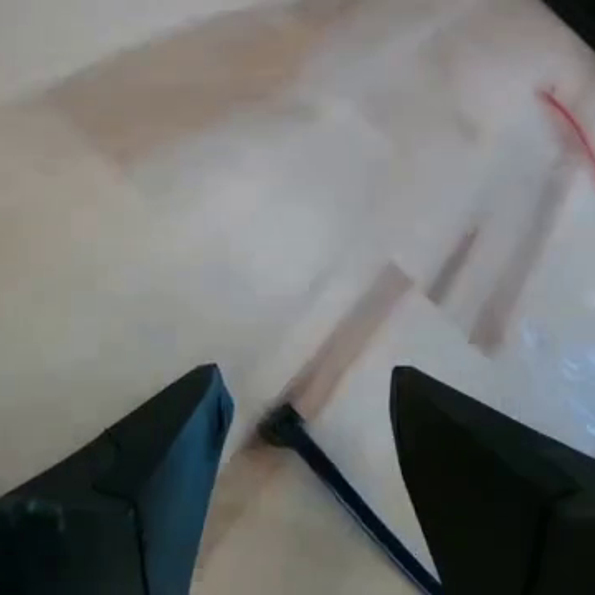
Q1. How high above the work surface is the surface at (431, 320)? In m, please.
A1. The surface at (431, 320) is 0.000 meters above the work surface.

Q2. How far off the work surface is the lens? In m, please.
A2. The lens's height over the work surface is 0.097 meters.

